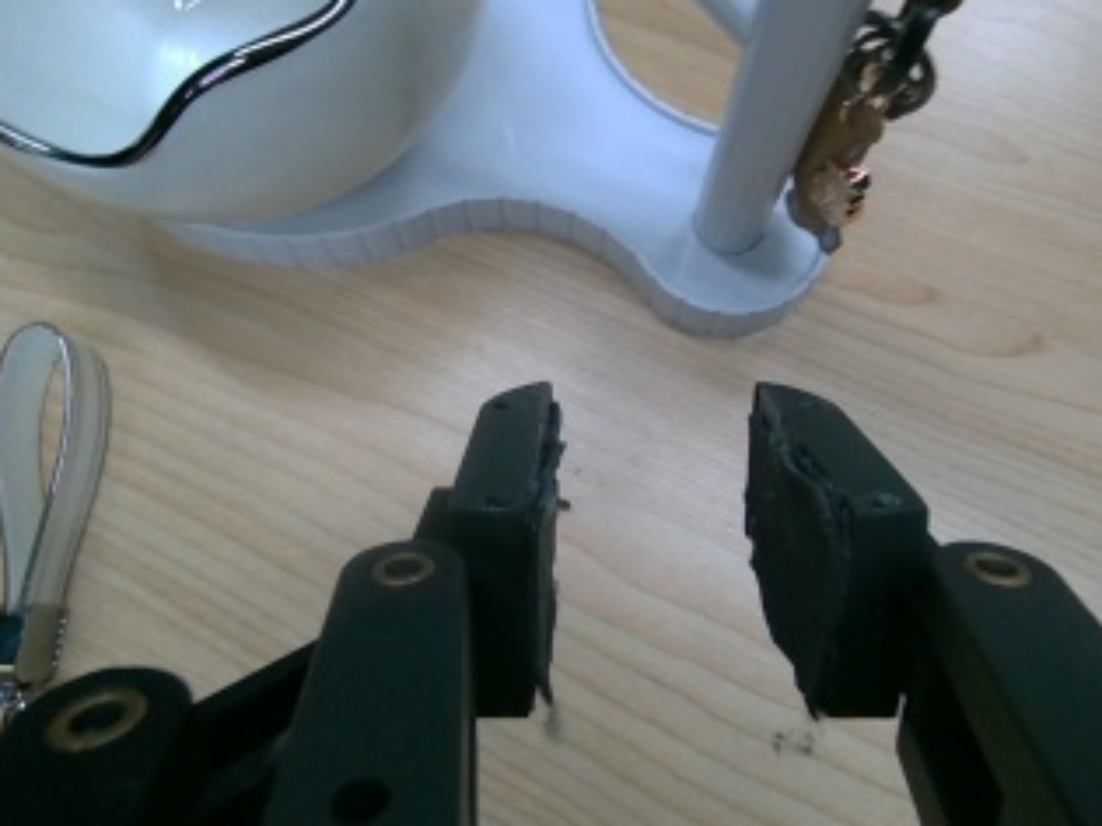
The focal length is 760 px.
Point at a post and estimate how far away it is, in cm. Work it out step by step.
Position in the image: (771, 106)
Opposite edges: (733, 91), (809, 126)
Size in pixels = sqrt((809 - 733)^2 + (126 - 91)^2) = 84 px
Actual size: about 1.8 cm
Depth = focal length * actual size / size in pixels = 760 * 1.8 / 84 = 16.3 cm
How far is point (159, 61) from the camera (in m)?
0.218
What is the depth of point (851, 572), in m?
0.075
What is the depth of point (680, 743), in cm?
18.8
